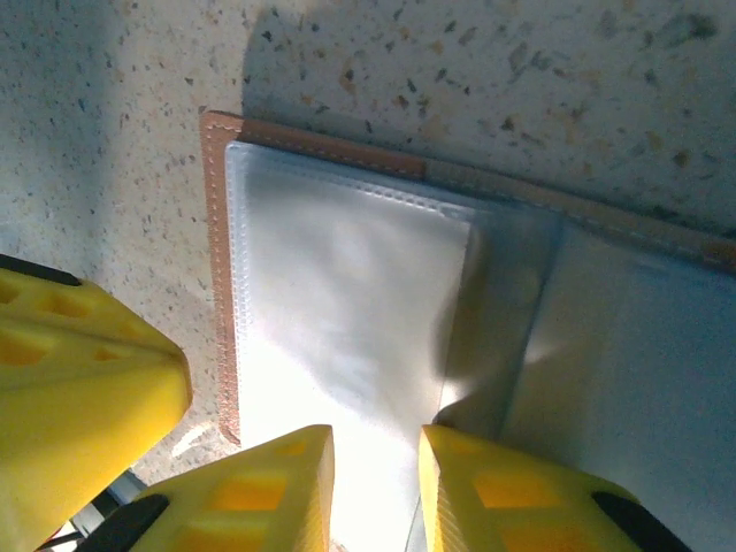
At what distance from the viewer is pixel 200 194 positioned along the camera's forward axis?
127 millimetres

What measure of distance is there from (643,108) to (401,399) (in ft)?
0.217

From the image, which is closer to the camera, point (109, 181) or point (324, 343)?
point (324, 343)

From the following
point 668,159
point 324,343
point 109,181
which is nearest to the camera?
point 668,159

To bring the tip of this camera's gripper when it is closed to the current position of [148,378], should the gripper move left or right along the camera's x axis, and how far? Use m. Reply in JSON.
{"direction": "left", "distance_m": 0.044}

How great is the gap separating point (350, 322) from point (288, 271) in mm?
20

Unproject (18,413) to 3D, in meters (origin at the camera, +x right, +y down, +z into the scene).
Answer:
(-0.054, 0.020, 0.069)

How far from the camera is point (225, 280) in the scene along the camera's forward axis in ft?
0.427

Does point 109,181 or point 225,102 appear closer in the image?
point 225,102

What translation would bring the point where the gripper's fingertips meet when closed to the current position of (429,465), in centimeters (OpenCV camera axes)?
(0.9, -0.3, -1.5)

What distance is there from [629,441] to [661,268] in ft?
0.095

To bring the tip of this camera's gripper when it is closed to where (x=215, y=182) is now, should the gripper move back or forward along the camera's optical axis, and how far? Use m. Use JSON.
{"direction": "forward", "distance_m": 0.027}

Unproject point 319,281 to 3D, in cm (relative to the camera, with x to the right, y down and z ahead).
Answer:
(-1.1, 0.0, 9.7)

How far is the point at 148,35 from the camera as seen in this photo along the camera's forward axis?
118 mm

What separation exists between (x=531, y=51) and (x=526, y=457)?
6.4 cm

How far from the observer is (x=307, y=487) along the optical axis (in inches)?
2.57

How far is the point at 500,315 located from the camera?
0.076 meters

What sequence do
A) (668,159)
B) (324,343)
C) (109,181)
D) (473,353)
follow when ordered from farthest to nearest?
(109,181) > (324,343) > (473,353) > (668,159)

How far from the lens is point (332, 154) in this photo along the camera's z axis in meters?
0.092

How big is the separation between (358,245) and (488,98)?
0.114 feet

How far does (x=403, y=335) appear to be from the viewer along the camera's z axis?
0.088 metres

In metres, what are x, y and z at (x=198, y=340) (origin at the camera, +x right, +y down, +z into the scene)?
(-0.059, 0.021, 0.154)

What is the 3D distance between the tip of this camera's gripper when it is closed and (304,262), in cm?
4.2

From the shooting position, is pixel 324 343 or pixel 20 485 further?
pixel 324 343

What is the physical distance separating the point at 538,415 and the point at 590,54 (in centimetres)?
5.7

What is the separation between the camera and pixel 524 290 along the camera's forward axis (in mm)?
72

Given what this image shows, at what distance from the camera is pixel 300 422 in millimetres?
120
